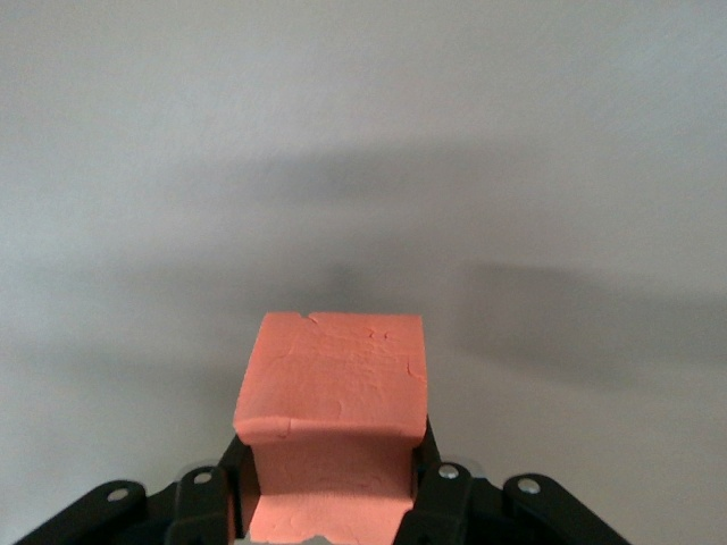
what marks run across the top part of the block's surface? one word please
cracks
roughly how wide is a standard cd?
a standard cd is about 12 centimetres across.
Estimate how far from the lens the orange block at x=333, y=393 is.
138 millimeters
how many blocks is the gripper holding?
the gripper is holding one block.
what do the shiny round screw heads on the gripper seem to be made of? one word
metal
